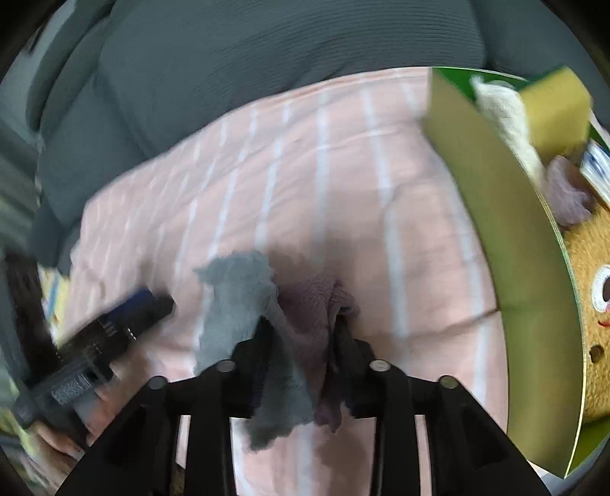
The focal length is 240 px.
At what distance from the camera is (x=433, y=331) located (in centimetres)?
12.1

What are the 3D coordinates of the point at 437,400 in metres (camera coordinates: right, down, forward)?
(0.046, 0.048, 0.061)

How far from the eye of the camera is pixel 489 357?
9.9cm

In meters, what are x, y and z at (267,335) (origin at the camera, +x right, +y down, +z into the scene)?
(-0.016, 0.034, 0.102)

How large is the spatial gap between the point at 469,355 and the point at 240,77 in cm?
40.6

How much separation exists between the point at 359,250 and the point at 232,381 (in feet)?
0.40

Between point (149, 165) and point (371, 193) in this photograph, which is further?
point (149, 165)

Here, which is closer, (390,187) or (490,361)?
(490,361)

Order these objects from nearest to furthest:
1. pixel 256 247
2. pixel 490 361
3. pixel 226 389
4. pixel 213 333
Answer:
pixel 226 389, pixel 490 361, pixel 213 333, pixel 256 247

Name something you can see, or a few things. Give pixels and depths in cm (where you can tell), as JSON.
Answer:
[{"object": "yellow sponge", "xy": [553, 111]}, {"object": "orange plush toy", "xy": [587, 305]}, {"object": "green box", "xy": [515, 237]}, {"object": "cream towel", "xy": [503, 111]}, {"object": "small purple cloth", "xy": [568, 198]}, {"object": "bunched cloth", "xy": [244, 305], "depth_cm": 13.7}]

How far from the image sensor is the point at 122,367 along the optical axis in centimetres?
20.2

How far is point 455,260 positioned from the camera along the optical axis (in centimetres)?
13.2

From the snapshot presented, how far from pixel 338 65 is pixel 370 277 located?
288 millimetres

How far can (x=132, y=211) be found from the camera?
1.167 ft

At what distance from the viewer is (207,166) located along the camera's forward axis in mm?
300

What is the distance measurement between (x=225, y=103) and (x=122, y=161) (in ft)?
1.02

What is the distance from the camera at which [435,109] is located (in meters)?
0.14

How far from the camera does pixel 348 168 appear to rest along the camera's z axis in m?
0.20
